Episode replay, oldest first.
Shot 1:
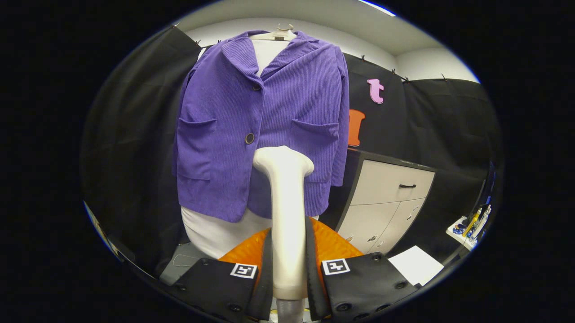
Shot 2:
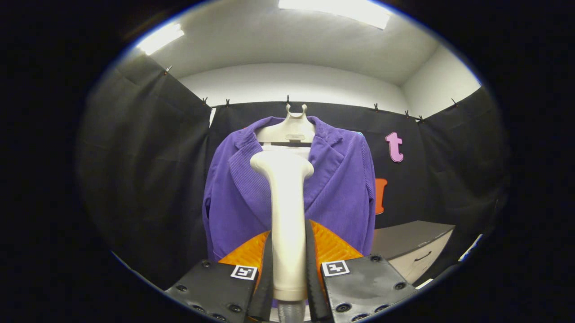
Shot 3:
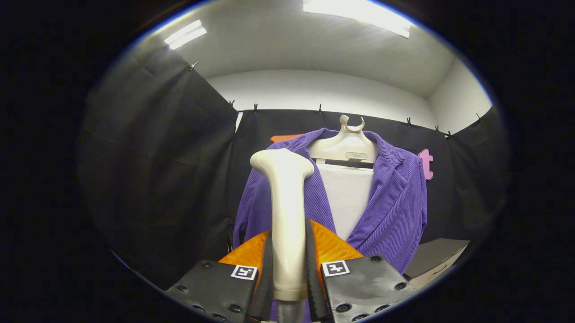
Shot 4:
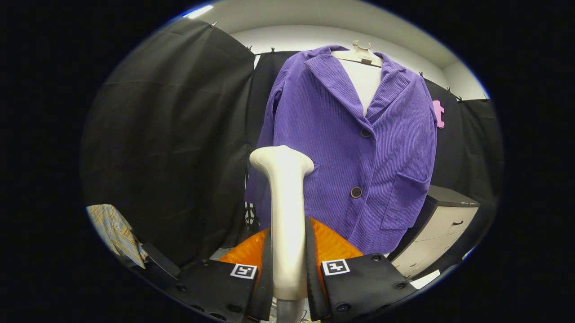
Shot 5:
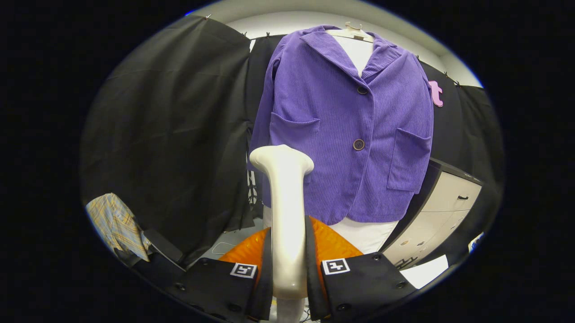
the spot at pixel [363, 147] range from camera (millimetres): 251
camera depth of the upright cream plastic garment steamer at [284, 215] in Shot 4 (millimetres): 122
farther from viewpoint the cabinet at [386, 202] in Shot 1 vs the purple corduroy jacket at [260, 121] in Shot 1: cabinet
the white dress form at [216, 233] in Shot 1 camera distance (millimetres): 316
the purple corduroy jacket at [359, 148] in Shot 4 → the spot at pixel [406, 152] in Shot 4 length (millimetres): 113
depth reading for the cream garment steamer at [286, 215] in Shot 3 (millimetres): 117
